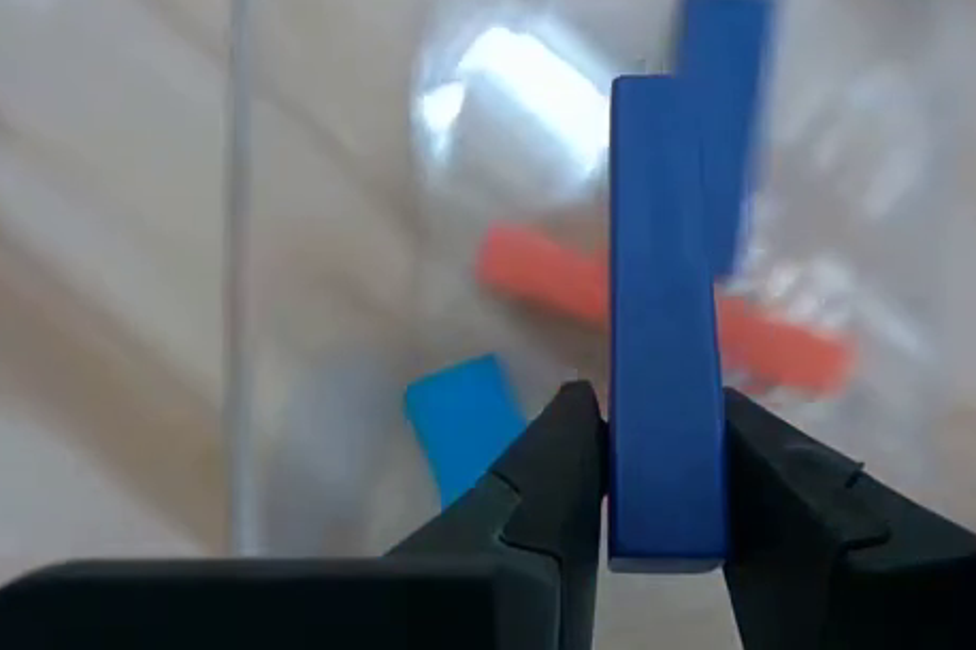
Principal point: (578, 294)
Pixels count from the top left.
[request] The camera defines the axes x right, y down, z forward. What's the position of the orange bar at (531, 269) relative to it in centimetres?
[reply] -1.4, -0.7, 17.6
